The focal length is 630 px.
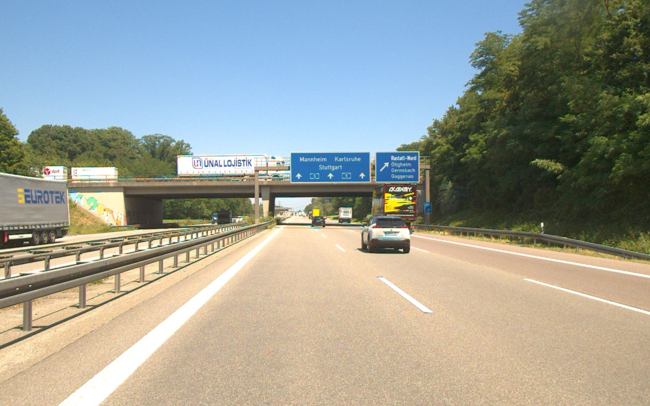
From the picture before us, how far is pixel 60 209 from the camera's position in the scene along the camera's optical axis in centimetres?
4263

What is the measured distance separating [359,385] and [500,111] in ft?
191

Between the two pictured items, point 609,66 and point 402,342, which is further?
point 609,66

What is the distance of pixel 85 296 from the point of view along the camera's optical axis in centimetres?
1186

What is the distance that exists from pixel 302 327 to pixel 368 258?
14.2 m

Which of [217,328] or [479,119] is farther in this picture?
[479,119]

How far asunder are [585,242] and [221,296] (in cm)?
2239

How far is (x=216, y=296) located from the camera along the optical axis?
1172cm

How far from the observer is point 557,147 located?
48425 millimetres

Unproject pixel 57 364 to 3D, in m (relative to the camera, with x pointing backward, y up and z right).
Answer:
(-6.28, -1.55, -2.69)

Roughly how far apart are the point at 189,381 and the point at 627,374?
4.25 metres

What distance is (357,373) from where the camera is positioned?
612 centimetres

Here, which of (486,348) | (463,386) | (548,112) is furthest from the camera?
(548,112)

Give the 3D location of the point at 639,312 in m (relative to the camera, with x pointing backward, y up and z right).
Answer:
(-10.41, -1.71, 5.15)

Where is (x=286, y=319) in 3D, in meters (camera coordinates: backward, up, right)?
(-9.30, -1.64, -0.57)

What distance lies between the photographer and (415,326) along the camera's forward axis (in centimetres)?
874

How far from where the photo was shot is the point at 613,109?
34.8m

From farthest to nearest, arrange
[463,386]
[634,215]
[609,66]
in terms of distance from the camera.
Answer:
1. [609,66]
2. [634,215]
3. [463,386]

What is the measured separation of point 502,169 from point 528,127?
557cm

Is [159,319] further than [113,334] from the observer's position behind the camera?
Yes

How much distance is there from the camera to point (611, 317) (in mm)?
9972

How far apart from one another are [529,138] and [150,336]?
46.8 metres

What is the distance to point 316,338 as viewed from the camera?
7864 mm
